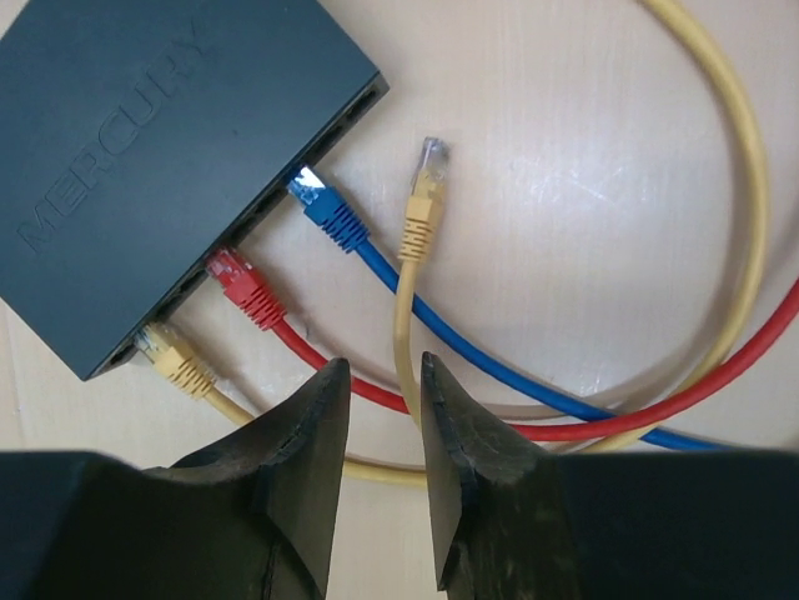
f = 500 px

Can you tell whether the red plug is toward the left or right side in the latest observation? left
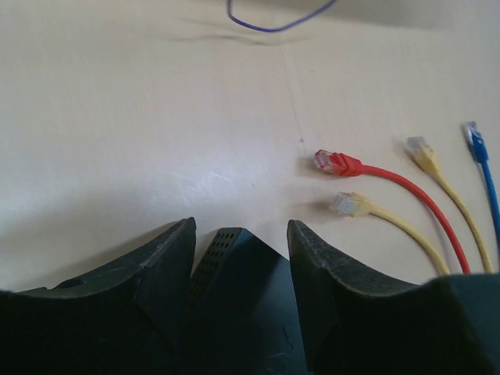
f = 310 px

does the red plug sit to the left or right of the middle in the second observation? right
